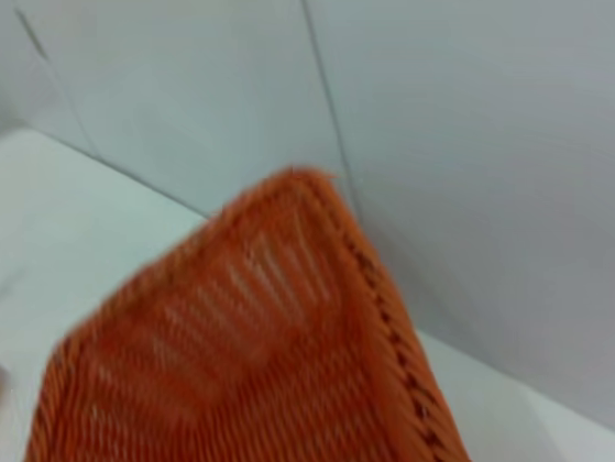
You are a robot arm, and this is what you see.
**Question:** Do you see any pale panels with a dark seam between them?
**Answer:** Yes, there are pale panels with a dark seam between them.

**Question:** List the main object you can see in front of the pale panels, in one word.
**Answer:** Basket

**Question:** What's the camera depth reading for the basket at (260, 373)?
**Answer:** 16.5 in.

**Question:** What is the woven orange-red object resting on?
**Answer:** A white surface

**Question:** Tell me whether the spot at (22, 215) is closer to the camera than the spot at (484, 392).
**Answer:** No.

